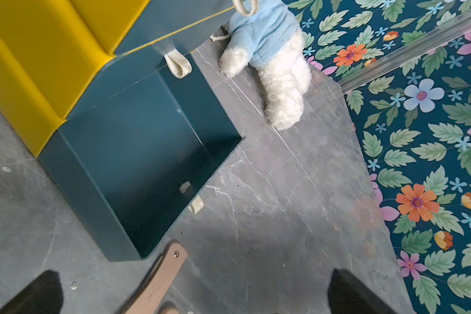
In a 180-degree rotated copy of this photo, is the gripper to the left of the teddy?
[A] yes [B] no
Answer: B
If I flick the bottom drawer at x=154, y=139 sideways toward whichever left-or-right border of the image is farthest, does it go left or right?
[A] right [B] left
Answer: A
